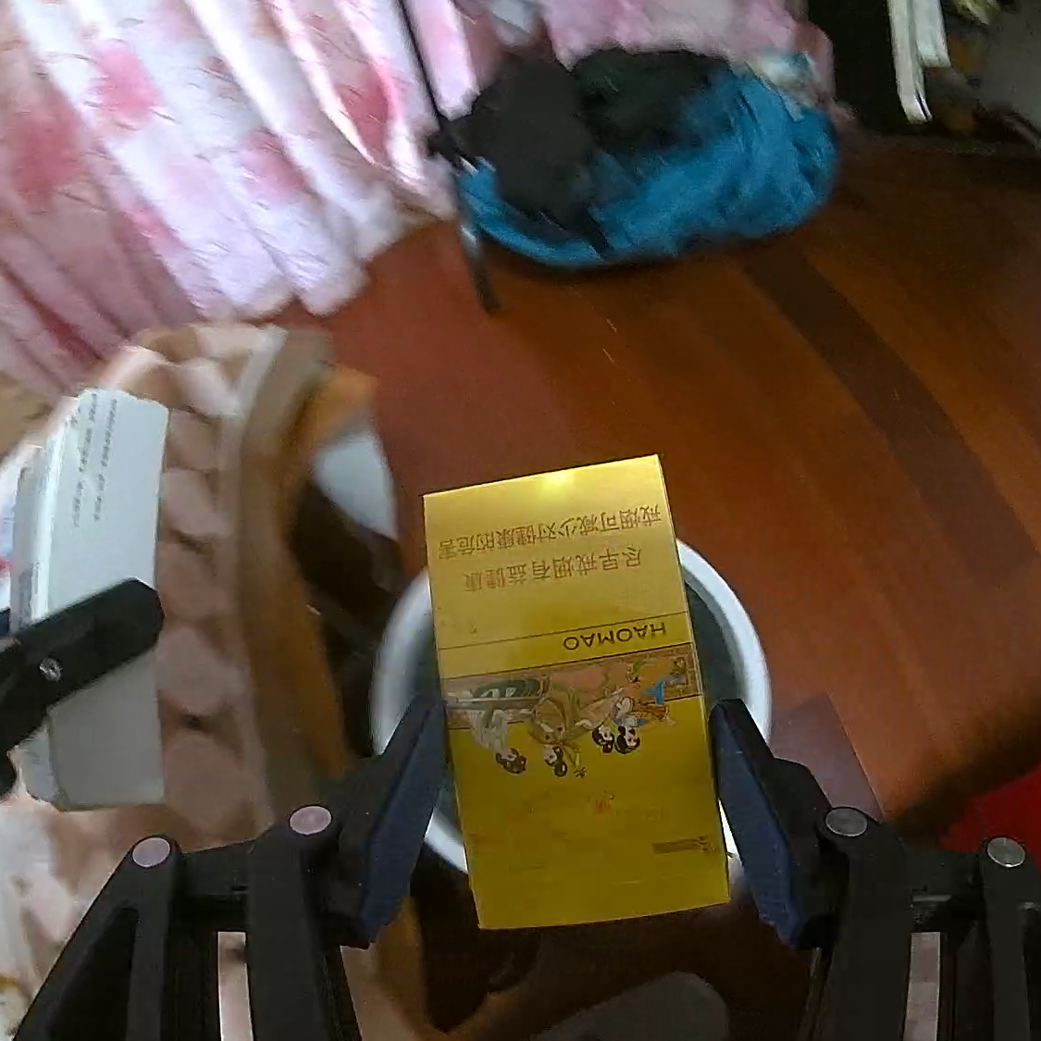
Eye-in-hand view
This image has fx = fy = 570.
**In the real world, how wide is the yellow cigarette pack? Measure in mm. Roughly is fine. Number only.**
54

